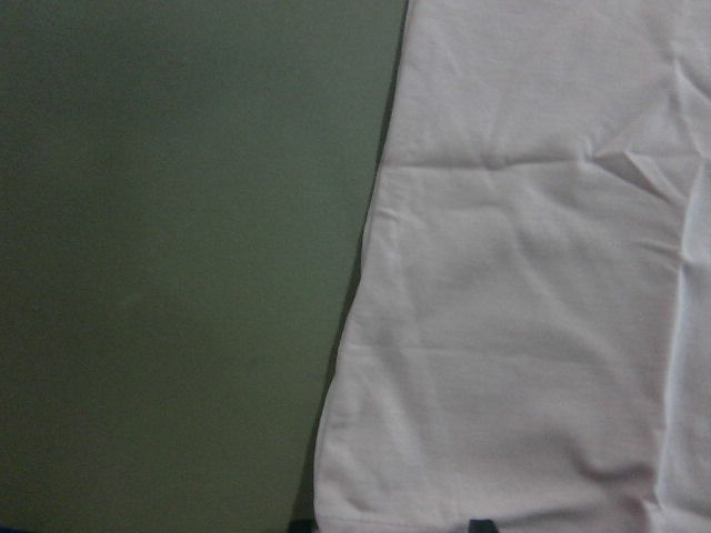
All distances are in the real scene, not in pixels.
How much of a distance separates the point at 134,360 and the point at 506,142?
138 mm

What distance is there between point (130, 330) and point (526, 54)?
157 millimetres

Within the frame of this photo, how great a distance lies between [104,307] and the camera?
15.9cm

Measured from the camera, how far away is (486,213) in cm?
17.0

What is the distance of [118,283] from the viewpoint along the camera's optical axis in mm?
160

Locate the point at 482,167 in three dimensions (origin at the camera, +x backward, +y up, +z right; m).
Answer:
(-0.171, 0.034, 0.042)

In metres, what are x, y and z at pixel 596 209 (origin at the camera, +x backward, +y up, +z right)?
(-0.173, 0.020, 0.080)

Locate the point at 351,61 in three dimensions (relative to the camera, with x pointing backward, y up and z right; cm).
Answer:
(-17.1, 6.9, -0.1)

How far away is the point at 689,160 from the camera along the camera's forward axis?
6.95 inches

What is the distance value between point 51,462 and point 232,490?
5.4cm

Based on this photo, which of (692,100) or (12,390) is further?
(692,100)

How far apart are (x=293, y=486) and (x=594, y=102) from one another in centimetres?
16.0

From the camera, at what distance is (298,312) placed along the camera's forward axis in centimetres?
16.4

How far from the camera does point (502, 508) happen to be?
0.162 meters

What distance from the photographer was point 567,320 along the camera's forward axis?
6.67 inches

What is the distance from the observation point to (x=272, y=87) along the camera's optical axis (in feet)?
0.553

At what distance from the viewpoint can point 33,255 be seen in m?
0.158

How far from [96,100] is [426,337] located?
5.08 inches

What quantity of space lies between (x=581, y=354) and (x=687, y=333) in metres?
0.038
